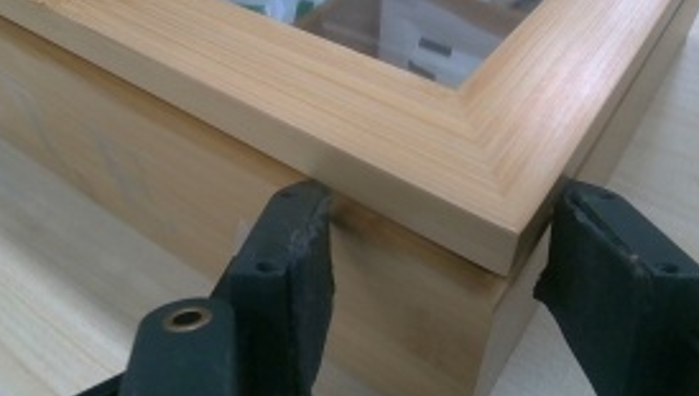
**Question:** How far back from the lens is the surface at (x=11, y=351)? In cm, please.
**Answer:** 17.9 centimetres

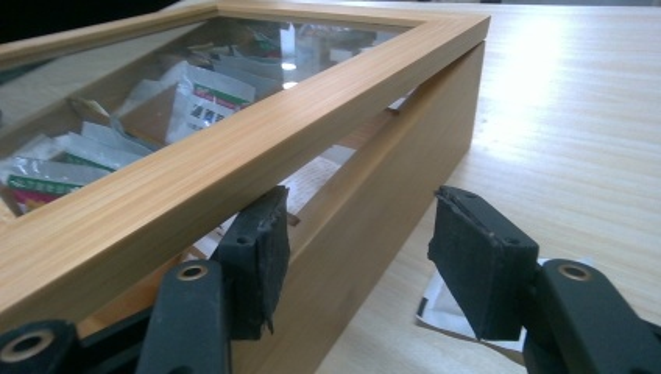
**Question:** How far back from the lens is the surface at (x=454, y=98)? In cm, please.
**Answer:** 18.1 centimetres

